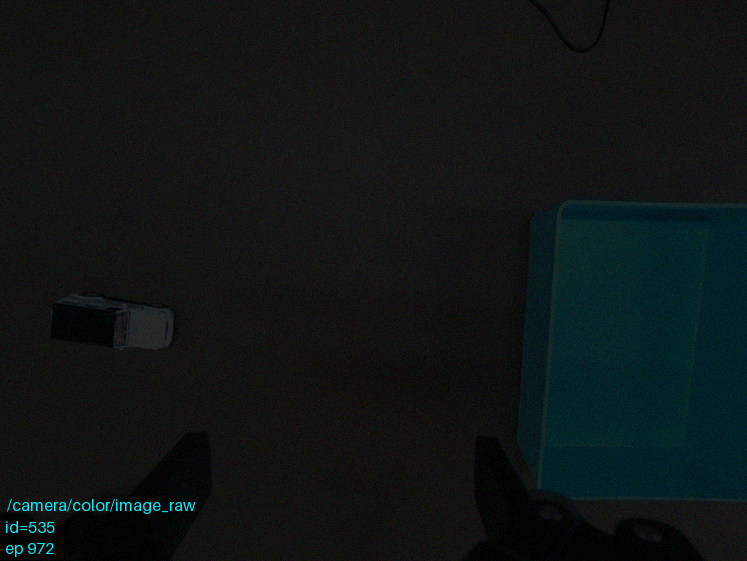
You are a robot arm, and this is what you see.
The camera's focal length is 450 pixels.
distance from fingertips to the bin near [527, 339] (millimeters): 423
